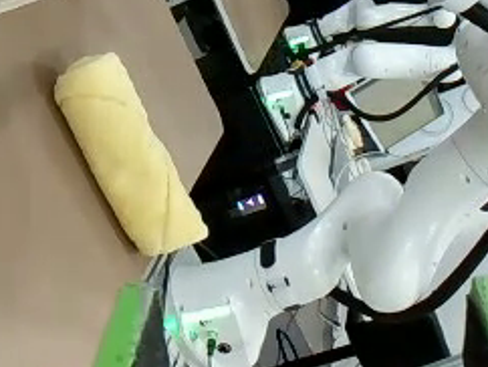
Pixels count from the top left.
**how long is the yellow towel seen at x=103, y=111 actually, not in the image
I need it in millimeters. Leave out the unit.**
214

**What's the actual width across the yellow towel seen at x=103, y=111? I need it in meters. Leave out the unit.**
0.072

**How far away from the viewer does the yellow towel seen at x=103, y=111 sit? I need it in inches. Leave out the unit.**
27.5

